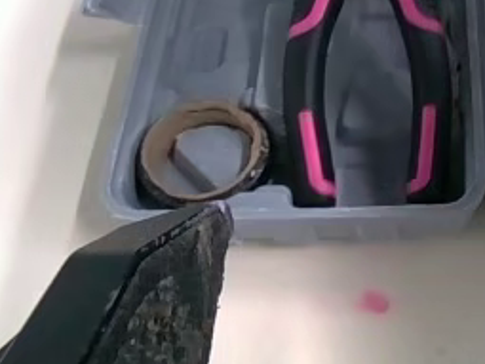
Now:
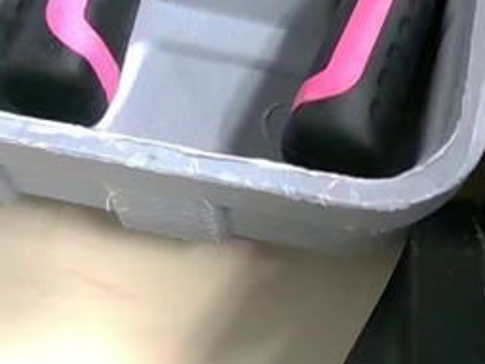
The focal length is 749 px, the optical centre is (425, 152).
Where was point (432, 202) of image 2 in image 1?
[472, 206]
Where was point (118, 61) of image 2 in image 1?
[337, 178]
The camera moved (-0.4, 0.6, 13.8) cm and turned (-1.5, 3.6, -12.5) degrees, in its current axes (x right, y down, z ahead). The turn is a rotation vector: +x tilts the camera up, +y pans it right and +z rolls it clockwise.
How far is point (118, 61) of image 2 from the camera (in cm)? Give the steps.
In image 1: (337, 178)
Lens distortion: small
Without the rotation = (337, 178) rotated by (1.5, -3.6, 12.5) degrees = (288, 134)
Parallax in x = 288 - 118 = 170 px
Pixels from centre = 288 - 425 = -137 px
Depth = (focal length * move right - pixels from centre * move ahead) / parallax = (749 * (-0.4) - (-137) * 13.8) / 170 = (-299.6 - (-1890.6)) / 170 = 1591 / 170 = 9.4 cm
